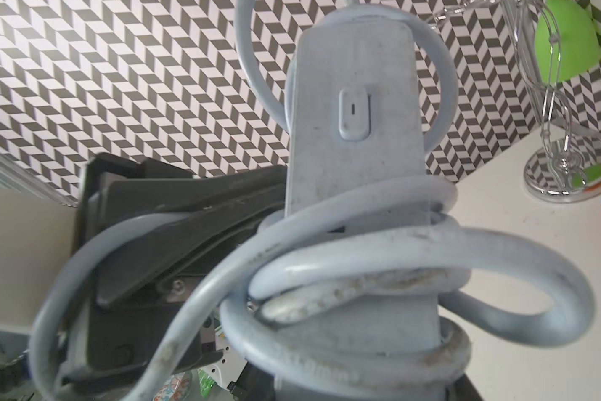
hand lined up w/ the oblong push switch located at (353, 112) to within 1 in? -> no
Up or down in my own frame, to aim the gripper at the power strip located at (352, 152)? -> up
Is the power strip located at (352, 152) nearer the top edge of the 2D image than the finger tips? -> yes
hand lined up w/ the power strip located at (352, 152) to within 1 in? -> no
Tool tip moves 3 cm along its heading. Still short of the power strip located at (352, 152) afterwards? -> no
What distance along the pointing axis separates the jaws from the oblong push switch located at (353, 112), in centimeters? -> 2.4 cm
